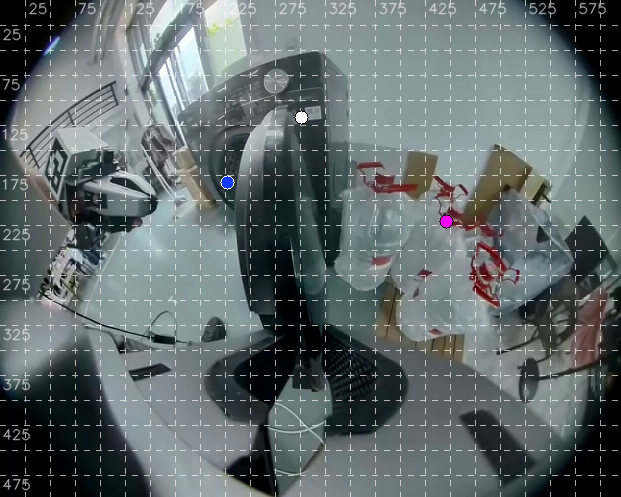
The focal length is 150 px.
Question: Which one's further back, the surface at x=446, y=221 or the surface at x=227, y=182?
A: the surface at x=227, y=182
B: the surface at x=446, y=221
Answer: A

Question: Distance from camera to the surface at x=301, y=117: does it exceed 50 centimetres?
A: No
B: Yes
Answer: A

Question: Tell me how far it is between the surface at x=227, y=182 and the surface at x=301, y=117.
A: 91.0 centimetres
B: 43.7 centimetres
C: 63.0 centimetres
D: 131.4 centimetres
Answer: B

